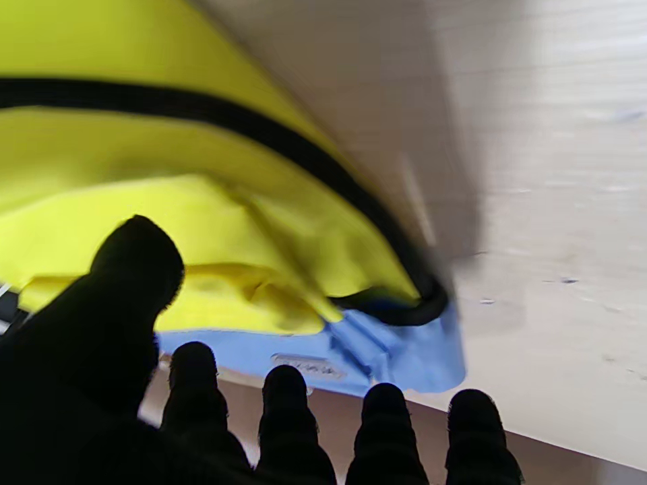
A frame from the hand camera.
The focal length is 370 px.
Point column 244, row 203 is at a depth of 14.1 cm.
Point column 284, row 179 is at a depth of 13.1 cm.
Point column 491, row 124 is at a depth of 11.4 cm.
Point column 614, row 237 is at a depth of 13.2 cm.
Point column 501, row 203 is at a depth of 13.9 cm.
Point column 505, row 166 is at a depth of 12.5 cm.
